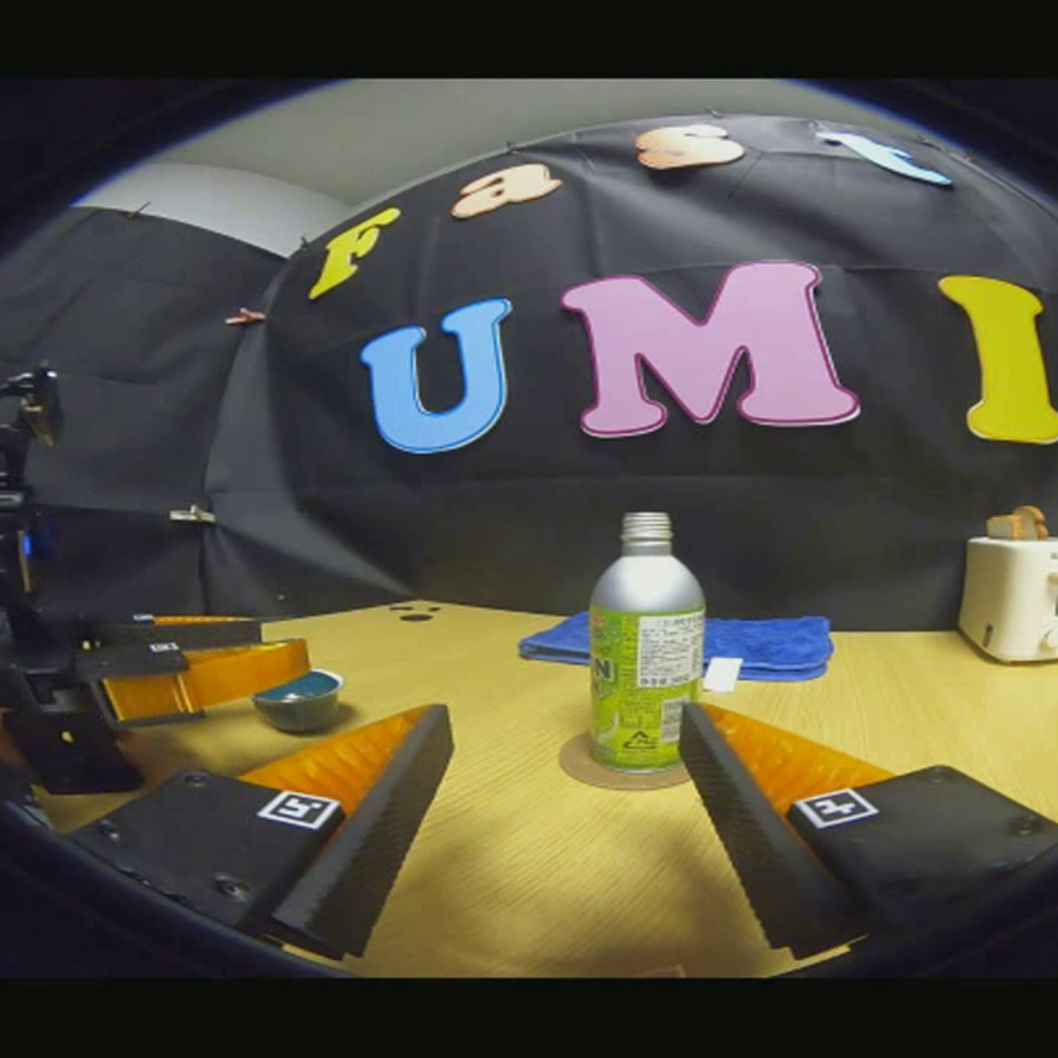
Operator: Once the picture is given a quarter turn to the left, is the teacup positioned higher or lower than the bottle at (x=644, y=663)?
[a] higher
[b] lower
Robot: [b] lower
Operator: Would a coin placed midway between the bottle at (x=644, y=663) and the teacup be on the right of the teacup in the photo?
[a] no
[b] yes
Robot: [b] yes
